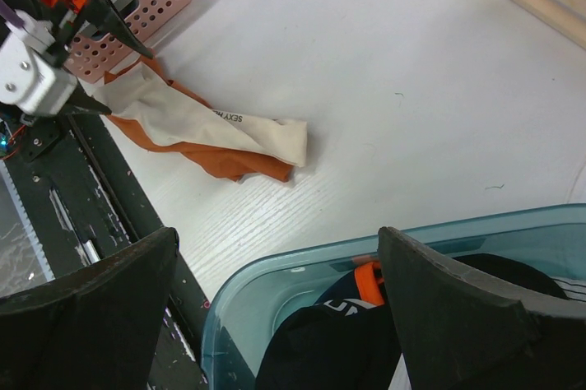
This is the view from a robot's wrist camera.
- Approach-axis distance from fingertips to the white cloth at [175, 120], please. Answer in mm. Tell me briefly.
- Close to 248 millimeters.
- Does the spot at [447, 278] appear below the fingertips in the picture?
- Yes.
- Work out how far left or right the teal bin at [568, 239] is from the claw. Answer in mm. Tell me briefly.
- About 224 millimeters to the right, I think.
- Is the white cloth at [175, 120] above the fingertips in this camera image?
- Yes.
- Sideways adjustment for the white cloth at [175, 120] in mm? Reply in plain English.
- 120 millimeters to the left to line up with the white cloth at [175, 120].
